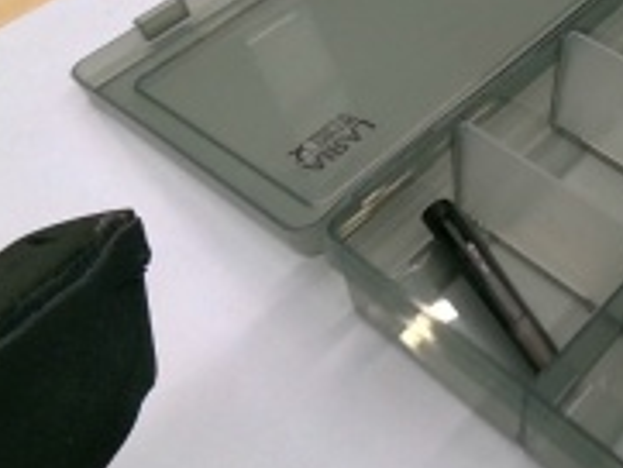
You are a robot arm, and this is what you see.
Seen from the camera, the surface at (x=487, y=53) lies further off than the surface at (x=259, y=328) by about 44 mm.
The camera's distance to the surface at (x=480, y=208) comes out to 218 mm.
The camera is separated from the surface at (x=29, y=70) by 303 mm.
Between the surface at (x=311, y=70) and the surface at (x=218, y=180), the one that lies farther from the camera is the surface at (x=311, y=70).
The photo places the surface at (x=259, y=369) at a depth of 214 mm.
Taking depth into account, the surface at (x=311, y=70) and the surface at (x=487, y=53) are 63 mm apart.
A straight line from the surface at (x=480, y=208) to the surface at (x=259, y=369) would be 78 mm long.
